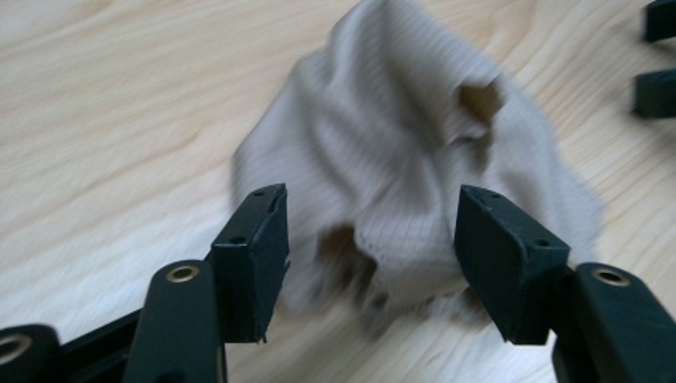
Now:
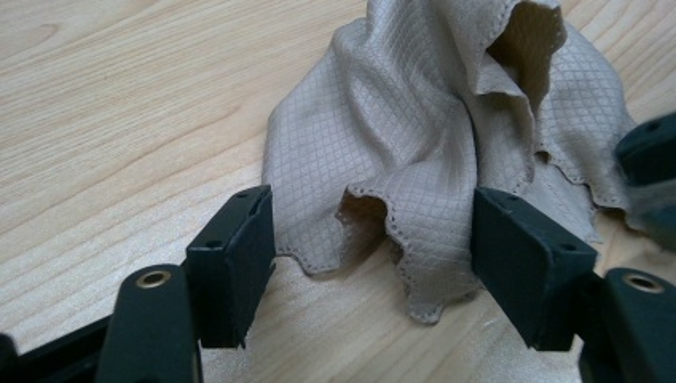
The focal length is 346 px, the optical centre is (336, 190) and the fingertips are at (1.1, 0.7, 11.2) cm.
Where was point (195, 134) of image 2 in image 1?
[148, 165]
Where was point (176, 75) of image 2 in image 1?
[126, 98]
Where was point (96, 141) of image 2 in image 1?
[41, 167]
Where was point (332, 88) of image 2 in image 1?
[293, 122]
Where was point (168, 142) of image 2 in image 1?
[120, 173]
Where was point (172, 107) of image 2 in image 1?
[124, 133]
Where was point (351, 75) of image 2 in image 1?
[316, 113]
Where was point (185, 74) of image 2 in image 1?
[137, 97]
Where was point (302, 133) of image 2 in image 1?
[269, 166]
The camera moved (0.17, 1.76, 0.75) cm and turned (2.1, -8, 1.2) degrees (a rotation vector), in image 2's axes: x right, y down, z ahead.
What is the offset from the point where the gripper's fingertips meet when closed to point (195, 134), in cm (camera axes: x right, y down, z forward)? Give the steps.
Match in image 1: (148, 165)
Lens distortion: small
Corrected for the turn = (148, 165) rotated by (-2.1, 8, -1.2) degrees = (206, 182)
Disparity in y = 182 - 134 = 48 px
Pixels from centre = 182 - 190 = -8 px
Depth = (focal length · move down - pixels from centre · move ahead) / disparity = (346 · 1.76 - (-8) · 0.75) / 48 = (608.96 - (-6)) / 48 = 614.96 / 48 = 12.8 cm
Right of the camera = (x - centre x) · depth / focal length = (195 - 336) · 12.8 / 346 = -5.2 cm
Down from the camera = (y - centre y) · depth / focal length = (134 - 190) · 12.8 / 346 = -2.1 cm
Offset = (right, down, depth) - fingertips = (-5.2, -2.1, 12.8) - (1.1, 0.7, 11.2) = (-6.3, -2.8, 1.6) cm
Between the fingers? no
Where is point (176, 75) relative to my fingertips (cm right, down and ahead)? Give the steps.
Match in image 1: (126, 98)
Lens distortion: small
Corrected for the turn = (126, 98) rotated by (-2.1, 8, -1.2) degrees = (187, 121)
Disparity in y = 121 - 75 = 46 px
Pixels from centre = 121 - 190 = -69 px
Depth = (focal length · move down - pixels from centre · move ahead) / disparity = (346 · 1.76 - (-69) · 0.75) / 46 = (608.96 - (-51.75)) / 46 = 660.71 / 46 = 14.4 cm
Right of the camera = (x - centre x) · depth / focal length = (176 - 336) · 14.4 / 346 = -6.7 cm
Down from the camera = (y - centre y) · depth / focal length = (75 - 190) · 14.4 / 346 = -4.8 cm
Offset = (right, down, depth) - fingertips = (-6.7, -4.8, 14.4) - (1.1, 0.7, 11.2) = (-7.8, -5.5, 3.2) cm
Between the fingers? no
